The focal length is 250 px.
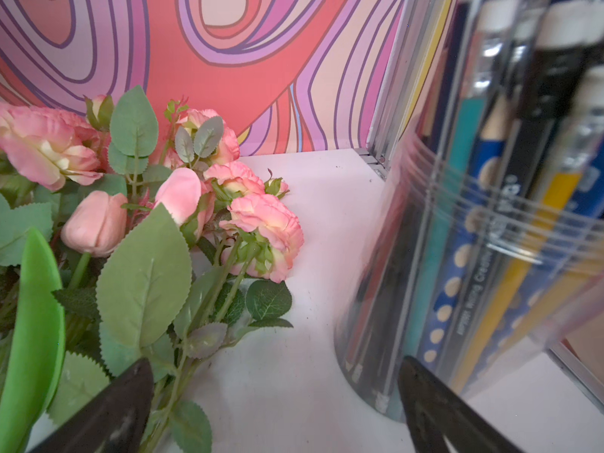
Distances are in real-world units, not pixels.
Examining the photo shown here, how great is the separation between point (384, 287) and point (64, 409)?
0.165m

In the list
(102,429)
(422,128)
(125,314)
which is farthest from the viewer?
(125,314)

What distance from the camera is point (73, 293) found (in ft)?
0.421

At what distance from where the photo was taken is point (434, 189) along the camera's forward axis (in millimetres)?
90

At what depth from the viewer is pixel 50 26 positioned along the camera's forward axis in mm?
264

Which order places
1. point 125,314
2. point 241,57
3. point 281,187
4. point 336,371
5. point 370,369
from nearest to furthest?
1. point 125,314
2. point 370,369
3. point 336,371
4. point 281,187
5. point 241,57

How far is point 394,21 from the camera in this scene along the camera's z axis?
0.375 m

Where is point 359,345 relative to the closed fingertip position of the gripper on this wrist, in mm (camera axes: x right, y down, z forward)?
(42, 16, 62)

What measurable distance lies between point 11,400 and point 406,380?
174 mm

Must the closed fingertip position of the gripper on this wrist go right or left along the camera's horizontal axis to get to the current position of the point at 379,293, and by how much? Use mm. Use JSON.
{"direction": "right", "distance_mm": 47}

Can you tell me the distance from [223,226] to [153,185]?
0.065m

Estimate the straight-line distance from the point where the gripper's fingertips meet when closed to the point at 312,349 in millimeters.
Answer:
102

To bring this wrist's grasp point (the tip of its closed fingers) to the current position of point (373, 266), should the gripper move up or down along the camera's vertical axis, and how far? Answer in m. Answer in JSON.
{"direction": "up", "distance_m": 0.031}

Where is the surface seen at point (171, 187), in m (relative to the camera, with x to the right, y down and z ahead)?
(-0.101, -0.028, 0.186)

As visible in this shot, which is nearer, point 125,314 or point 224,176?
point 125,314

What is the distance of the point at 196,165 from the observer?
227 mm

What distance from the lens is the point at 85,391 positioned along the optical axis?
0.116 m

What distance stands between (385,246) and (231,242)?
0.132m

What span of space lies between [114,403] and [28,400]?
9.1 cm

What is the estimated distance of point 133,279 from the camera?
4.89 inches

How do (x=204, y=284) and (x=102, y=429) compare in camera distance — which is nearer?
(x=102, y=429)

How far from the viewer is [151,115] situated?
196 millimetres

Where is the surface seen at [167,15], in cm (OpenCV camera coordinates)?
(-16.5, -24.0, 29.2)

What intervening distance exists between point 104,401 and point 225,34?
383 mm

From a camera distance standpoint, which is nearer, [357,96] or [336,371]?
[336,371]

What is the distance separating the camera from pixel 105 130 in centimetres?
21.8

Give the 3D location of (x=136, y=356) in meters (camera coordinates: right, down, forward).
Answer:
(-0.086, 0.063, 0.124)
